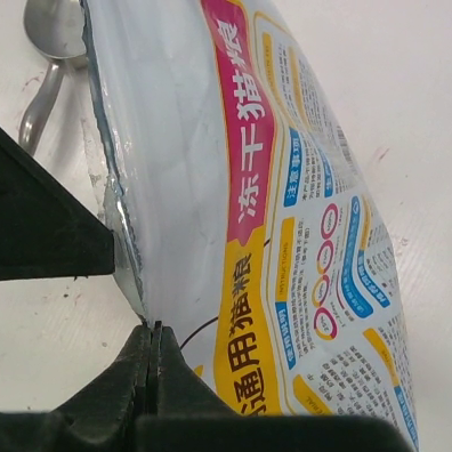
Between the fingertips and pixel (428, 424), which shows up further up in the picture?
the fingertips
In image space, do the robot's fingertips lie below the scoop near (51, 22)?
yes
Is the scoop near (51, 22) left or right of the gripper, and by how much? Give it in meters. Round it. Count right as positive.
-0.11
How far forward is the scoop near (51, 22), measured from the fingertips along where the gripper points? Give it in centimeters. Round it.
39
